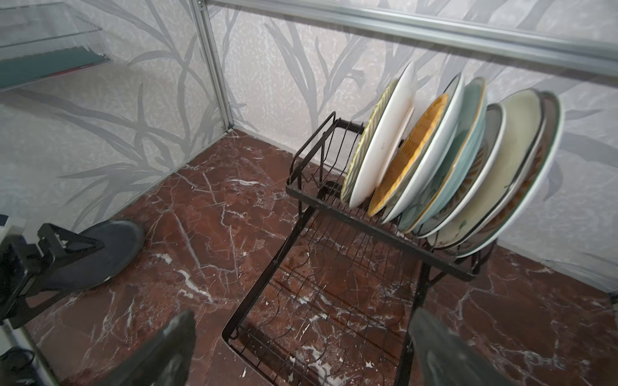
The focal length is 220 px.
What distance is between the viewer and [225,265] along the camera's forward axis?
50.8 centimetres

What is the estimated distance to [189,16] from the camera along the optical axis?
25.22 inches

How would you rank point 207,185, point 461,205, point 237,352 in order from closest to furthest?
point 461,205, point 237,352, point 207,185

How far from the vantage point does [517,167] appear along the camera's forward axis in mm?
195

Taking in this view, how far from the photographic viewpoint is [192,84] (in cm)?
72.6

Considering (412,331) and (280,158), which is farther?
(280,158)

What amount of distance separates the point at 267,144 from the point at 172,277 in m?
0.487

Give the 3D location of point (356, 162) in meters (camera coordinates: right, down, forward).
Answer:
(0.068, -0.036, 0.268)

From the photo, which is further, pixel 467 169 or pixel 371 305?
pixel 371 305

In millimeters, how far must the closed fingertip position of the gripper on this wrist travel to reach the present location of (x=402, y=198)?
185

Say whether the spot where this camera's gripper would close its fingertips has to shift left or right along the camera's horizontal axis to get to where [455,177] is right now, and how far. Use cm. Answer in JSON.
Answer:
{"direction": "right", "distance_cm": 15.1}

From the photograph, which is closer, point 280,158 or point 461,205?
point 461,205

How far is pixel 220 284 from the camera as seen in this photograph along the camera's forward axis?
482mm

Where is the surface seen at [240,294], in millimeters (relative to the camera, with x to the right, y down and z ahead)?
(-132, 203, 470)

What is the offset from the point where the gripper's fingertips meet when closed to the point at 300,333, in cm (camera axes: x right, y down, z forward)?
(-0.4, 20.5, 33.1)

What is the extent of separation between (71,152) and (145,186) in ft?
0.674

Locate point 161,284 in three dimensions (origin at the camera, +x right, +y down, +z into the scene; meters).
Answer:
(-0.312, 0.187, 0.480)

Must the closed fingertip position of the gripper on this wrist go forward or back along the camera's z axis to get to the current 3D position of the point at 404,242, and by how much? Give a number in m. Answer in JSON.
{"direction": "forward", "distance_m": 0.179}

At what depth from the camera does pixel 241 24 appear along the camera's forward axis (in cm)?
61.5

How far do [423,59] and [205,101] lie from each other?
27.32 inches

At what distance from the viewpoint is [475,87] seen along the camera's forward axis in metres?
0.218

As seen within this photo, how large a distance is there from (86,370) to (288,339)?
0.364 metres

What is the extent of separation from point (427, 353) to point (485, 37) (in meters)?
0.475

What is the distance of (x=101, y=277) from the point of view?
1.569ft

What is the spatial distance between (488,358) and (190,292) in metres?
0.601

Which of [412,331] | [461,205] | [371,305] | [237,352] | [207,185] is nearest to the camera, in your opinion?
[412,331]

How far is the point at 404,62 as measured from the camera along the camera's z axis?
46.5 cm
